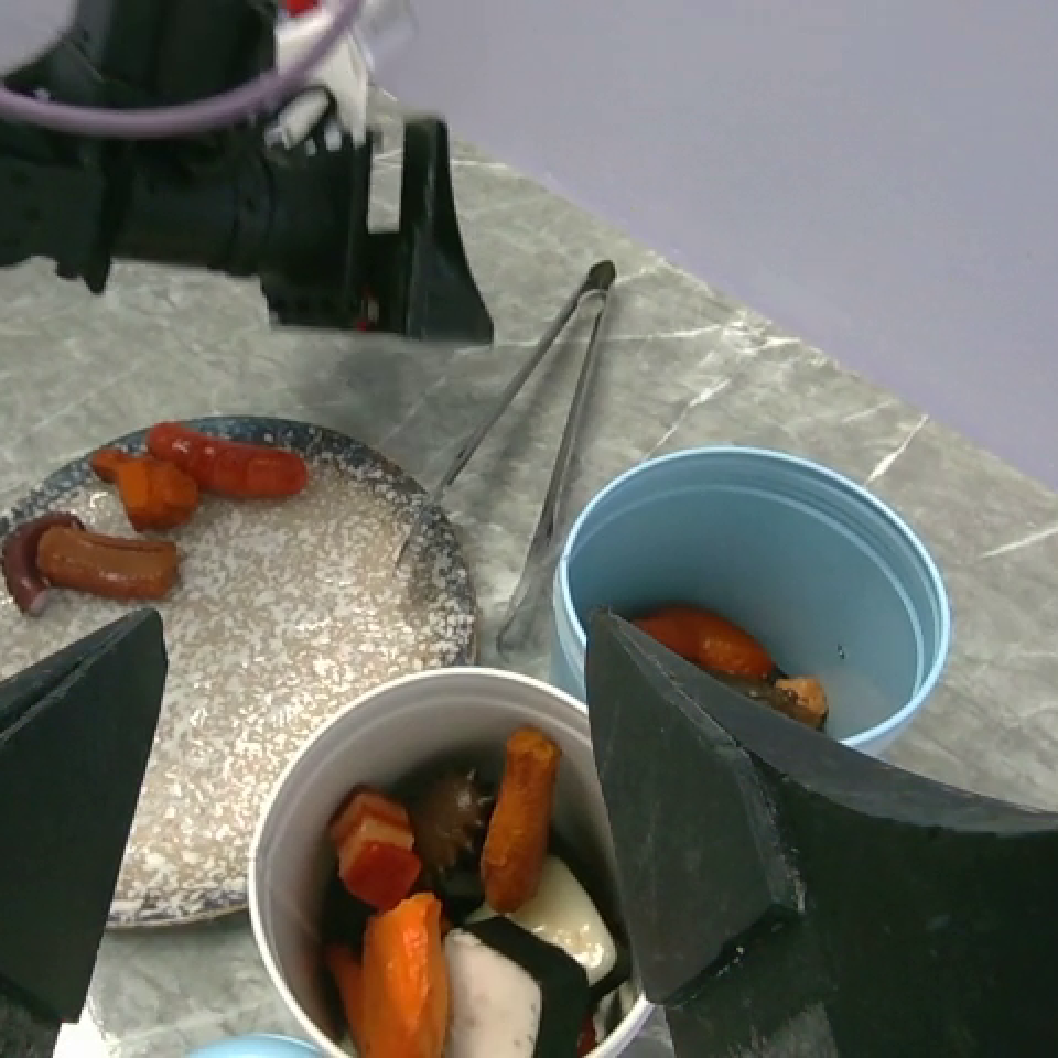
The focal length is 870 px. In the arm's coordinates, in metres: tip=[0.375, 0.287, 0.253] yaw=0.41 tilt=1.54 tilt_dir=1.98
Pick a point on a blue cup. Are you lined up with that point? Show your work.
Blue cup: at (763, 538)
Where the gripper would land if lowered vertically: (433, 883)
Error right in the image ≈ 0.120 m
Error up in the image ≈ 0.105 m
Image right, in the arm's axes = (cos(yaw), sin(yaw)) = (cos(0.41), sin(0.41)) = (0.917, 0.399)
Image up, in the arm's axes = (-sin(yaw), cos(yaw)) = (-0.399, 0.917)
Move = error right × image right + error up × image up = 0.120 × (0.917, 0.399) + 0.105 × (-0.399, 0.917) = (0.068, 0.144) m
New position = tip + move = (0.375, 0.287) + (0.068, 0.144) = (0.443, 0.431) m
Length of the move = √(0.068² + 0.144²) = 0.159 m
Lined up (within 0.02 m)? 0.159 ≥ 0.02, so no
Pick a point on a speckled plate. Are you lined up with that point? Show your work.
Speckled plate: at (292, 616)
Where the gripper would land if lowered vertically: (433, 883)
Error right in the image ≈ -0.072 m
Error up in the image ≈ 0.150 m
Image right, in the arm's axes = (cos(yaw), sin(yaw)) = (cos(0.41), sin(0.41)) = (0.917, 0.399)
Image up, in the arm's axes = (-sin(yaw), cos(yaw)) = (-0.399, 0.917)
Move = error right × image right + error up × image up = -0.072 × (0.917, 0.399) + 0.150 × (-0.399, 0.917) = (-0.126, 0.109) m
New position = tip + move = (0.375, 0.287) + (-0.126, 0.109) = (0.249, 0.396) m
Length of the move = √((-0.126)² + 0.109²) = 0.167 m
Lined up (within 0.02 m)? 0.167 ≥ 0.02, so no
